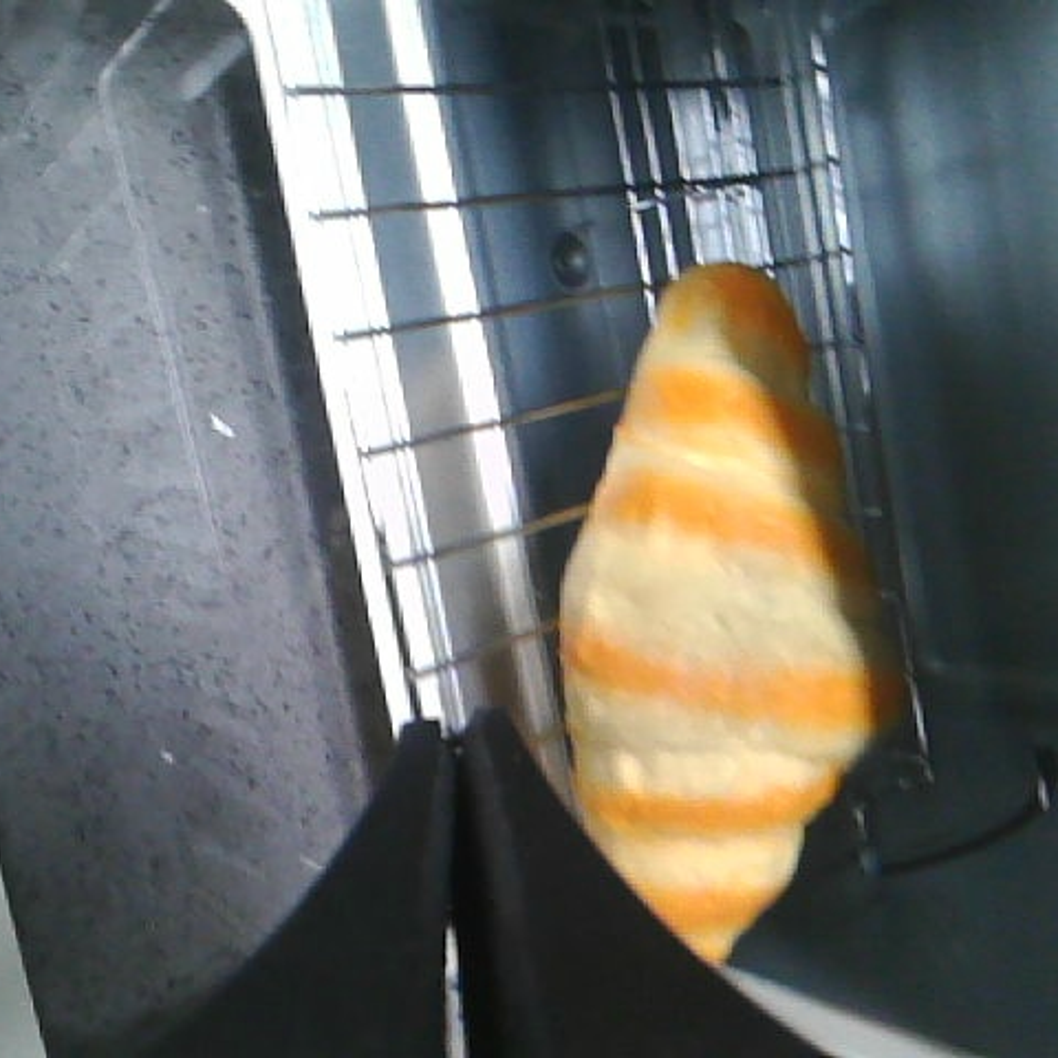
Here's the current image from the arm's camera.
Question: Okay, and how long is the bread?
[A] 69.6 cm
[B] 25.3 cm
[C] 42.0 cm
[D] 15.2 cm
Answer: D

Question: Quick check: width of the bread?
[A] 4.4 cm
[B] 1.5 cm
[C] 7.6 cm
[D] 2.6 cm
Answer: C

